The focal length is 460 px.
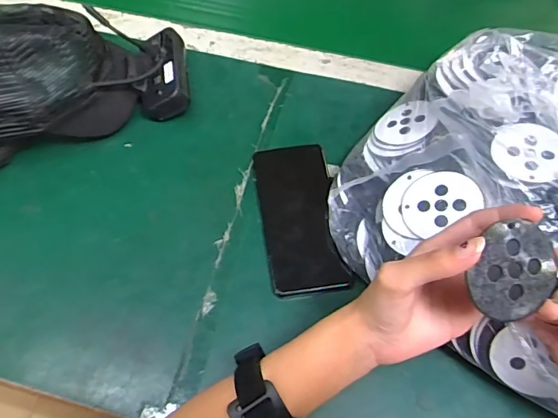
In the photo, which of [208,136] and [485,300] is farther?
[208,136]

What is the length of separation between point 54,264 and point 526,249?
388 mm

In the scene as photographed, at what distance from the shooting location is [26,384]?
0.371 metres

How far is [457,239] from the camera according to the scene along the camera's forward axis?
0.316m

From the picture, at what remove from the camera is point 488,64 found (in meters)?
0.395

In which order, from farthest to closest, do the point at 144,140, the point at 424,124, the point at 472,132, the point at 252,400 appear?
the point at 144,140, the point at 424,124, the point at 472,132, the point at 252,400

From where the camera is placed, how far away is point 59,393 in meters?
0.368

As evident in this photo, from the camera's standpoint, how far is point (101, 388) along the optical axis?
37.1 centimetres

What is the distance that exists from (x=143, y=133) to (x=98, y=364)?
0.782ft

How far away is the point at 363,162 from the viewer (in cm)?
45.5

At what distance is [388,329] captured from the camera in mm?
306

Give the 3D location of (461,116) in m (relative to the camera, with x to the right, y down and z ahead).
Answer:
(0.154, -0.078, 0.393)

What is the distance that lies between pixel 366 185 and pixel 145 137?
238 mm

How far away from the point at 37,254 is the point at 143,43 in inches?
10.35

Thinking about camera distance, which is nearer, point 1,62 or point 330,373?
point 330,373

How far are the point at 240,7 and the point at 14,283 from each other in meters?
0.832

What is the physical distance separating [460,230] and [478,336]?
99mm

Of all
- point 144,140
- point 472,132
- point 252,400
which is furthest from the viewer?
point 144,140

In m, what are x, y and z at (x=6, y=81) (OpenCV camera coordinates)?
(-0.244, -0.114, 0.413)

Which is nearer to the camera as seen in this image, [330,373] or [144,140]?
[330,373]

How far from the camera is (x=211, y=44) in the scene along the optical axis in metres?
0.561

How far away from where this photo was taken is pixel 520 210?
0.285 m

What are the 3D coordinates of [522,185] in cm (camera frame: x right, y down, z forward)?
(19.2, -1.8, 36.7)
